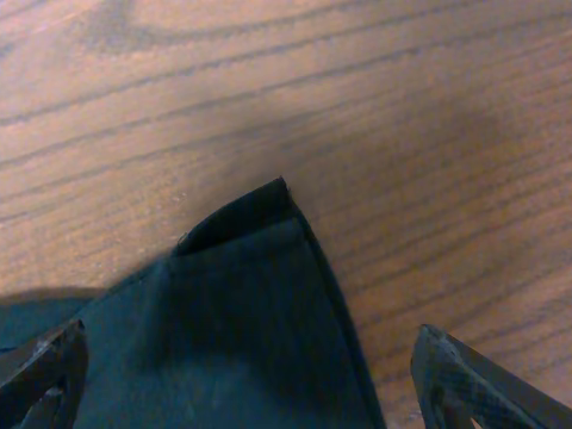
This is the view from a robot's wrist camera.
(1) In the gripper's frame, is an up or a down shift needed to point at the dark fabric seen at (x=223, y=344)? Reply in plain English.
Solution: To aim directly at the dark fabric seen at (x=223, y=344), the end effector must shift, in its own frame, down.
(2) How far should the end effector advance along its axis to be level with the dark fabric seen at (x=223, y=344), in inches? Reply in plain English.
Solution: Measured along the approach axis, the fingertips are short of the dark fabric seen at (x=223, y=344) by 1.2 inches.
